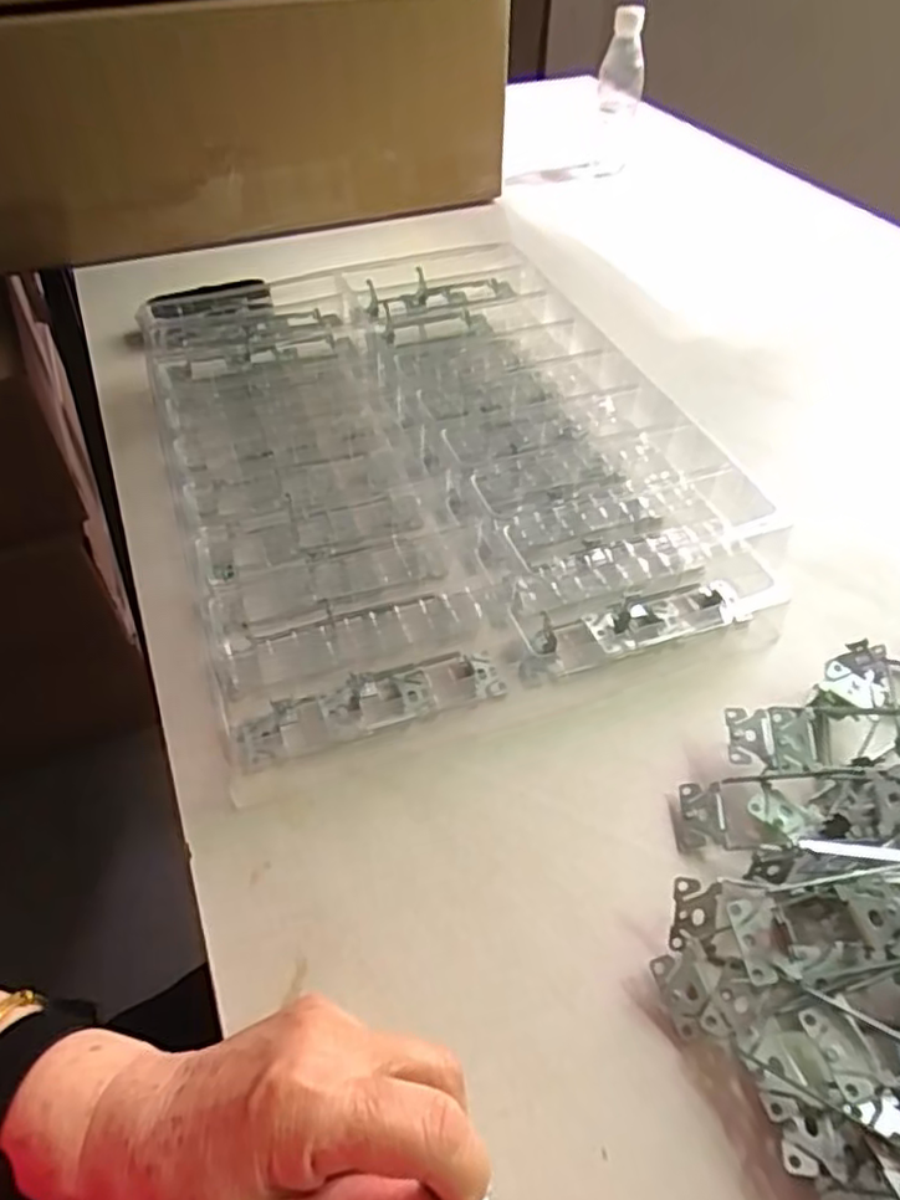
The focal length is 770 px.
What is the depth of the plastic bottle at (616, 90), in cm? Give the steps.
Opposite edges: (626, 4), (614, 174)
Physical size ≈ 21.1 cm
Size in the image = √((626 − 614)² + (174 − 4)²) = 170 px
Distance = focal length × physical size ÷ size in the image = 770 × 21.1 ÷ 170 = 95.6 cm
